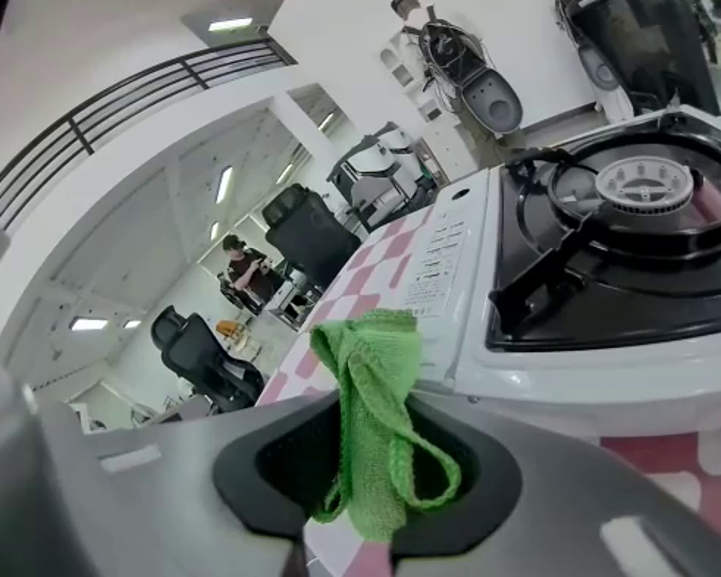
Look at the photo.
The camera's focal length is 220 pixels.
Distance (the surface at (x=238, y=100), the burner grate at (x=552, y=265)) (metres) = 3.30
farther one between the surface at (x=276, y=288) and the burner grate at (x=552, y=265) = surface at (x=276, y=288)
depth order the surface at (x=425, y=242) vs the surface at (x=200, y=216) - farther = surface at (x=200, y=216)
